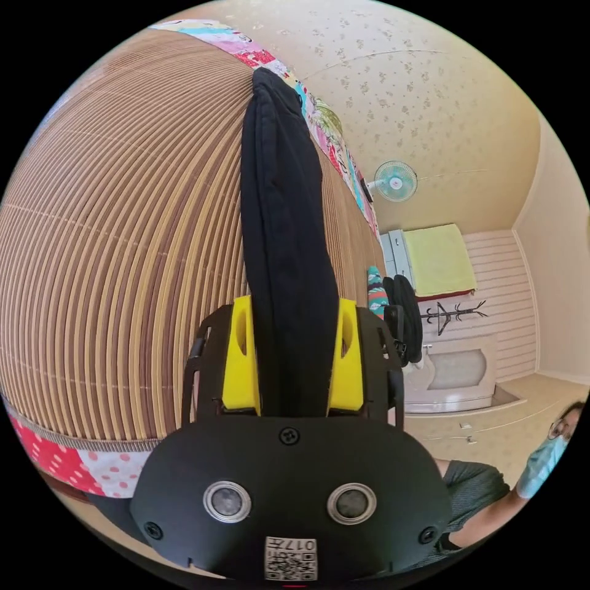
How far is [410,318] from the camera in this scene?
597mm

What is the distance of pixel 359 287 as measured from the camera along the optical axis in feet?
2.016

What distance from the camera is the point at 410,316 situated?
23.57 inches

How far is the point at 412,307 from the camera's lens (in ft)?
1.981
